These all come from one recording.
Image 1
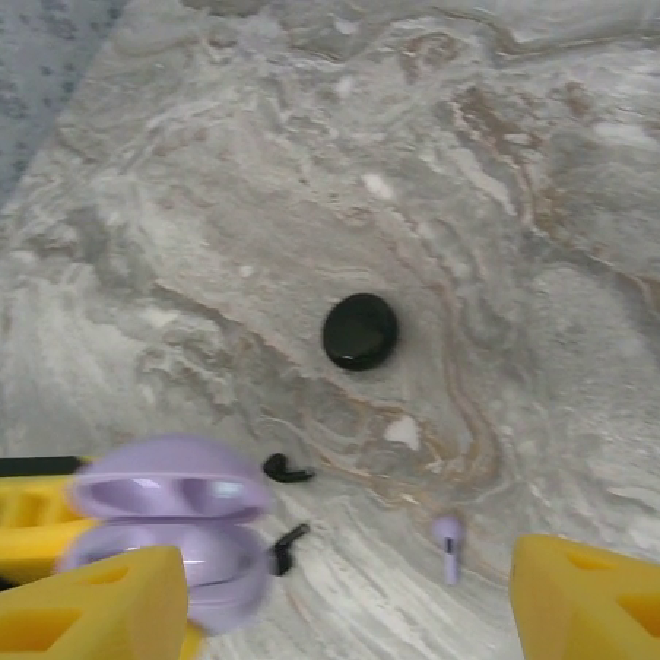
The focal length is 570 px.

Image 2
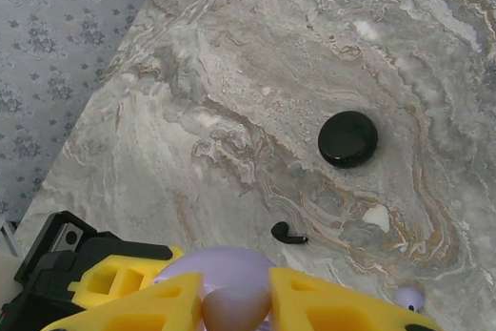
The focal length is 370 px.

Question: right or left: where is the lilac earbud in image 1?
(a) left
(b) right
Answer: b

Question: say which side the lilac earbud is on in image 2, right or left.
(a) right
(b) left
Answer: a

